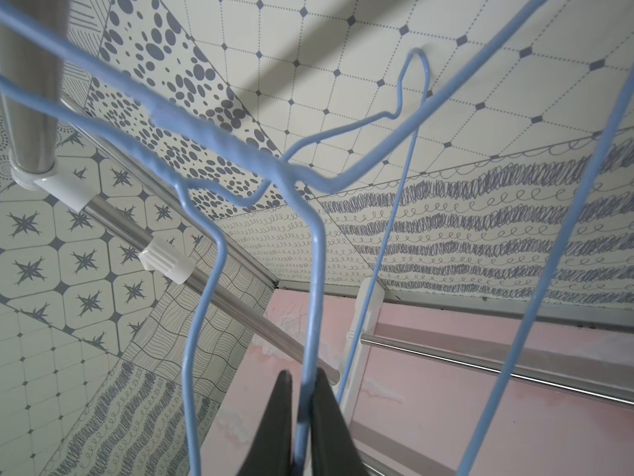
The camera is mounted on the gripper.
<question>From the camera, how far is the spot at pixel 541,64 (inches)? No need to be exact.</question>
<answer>8 in.</answer>
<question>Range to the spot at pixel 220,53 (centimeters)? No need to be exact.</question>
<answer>29 cm.</answer>
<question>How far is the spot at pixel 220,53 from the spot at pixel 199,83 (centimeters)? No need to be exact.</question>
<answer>6 cm.</answer>
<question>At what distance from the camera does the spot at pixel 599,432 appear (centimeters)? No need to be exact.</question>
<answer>32 cm.</answer>
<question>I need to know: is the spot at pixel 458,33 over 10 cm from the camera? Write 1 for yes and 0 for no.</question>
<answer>1</answer>
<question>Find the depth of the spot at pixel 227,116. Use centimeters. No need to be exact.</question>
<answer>37 cm.</answer>
